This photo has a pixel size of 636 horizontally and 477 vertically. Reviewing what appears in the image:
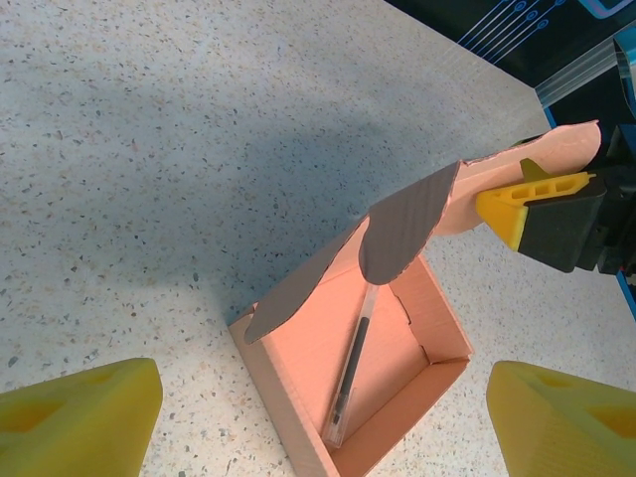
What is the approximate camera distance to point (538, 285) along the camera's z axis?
0.478 meters

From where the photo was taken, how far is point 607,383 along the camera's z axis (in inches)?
19.09

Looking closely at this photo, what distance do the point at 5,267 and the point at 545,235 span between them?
289 millimetres

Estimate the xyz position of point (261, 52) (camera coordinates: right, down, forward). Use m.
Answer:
(-0.051, -0.169, 0.350)

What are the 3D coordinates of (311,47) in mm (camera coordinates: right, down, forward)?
(-7, -197, 397)

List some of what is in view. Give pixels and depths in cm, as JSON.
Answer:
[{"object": "pen", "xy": [349, 373], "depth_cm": 26.9}]

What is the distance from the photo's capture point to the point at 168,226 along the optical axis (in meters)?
0.240

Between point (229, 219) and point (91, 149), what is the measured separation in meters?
0.092

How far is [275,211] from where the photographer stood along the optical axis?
292mm

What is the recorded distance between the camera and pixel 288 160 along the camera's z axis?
12.54 inches

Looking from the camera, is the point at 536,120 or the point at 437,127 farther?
the point at 536,120

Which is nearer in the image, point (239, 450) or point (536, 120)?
point (239, 450)

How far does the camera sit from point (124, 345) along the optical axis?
0.662 feet

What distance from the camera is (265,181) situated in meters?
0.297

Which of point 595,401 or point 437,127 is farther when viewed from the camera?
point 437,127

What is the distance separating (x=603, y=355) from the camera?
50.7cm

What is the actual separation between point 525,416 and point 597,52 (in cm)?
90.0

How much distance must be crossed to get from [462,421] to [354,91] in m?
0.330
